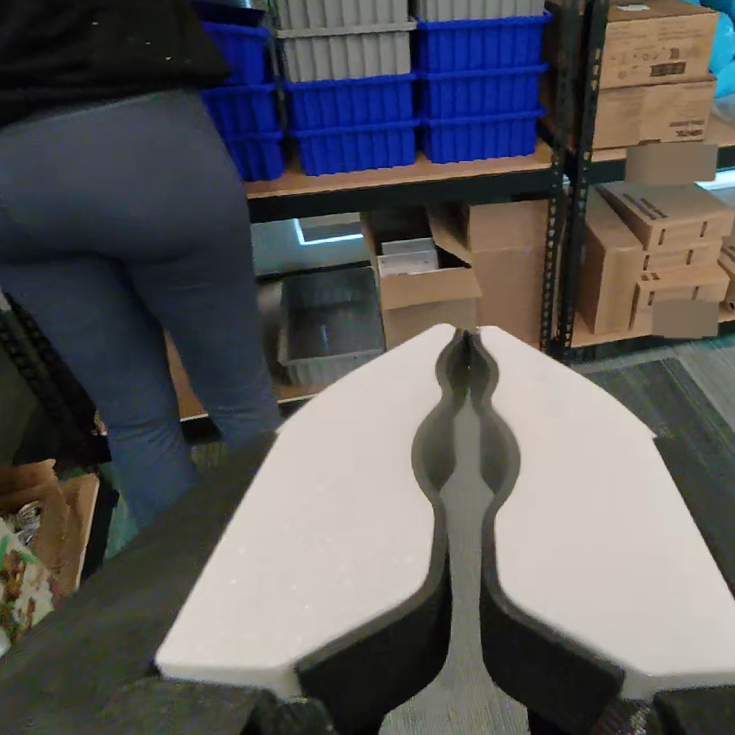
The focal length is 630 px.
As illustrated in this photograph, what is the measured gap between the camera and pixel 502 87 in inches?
51.79

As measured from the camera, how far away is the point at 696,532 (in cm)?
7.2

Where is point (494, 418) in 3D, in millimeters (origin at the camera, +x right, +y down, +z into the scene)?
(21, 8, 97)

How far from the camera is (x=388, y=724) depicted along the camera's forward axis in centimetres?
113.5

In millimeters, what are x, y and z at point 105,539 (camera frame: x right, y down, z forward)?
(-566, 400, 1567)

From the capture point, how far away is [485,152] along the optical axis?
140.4cm

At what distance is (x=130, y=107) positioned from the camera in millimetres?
782

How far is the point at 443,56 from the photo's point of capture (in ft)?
4.18

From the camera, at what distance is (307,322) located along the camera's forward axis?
6.318 ft

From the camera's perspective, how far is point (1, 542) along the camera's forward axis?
108.5 centimetres

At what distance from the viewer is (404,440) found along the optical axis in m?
0.09

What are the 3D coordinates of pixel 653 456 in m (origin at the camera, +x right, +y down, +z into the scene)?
(0.042, 0.013, 0.085)
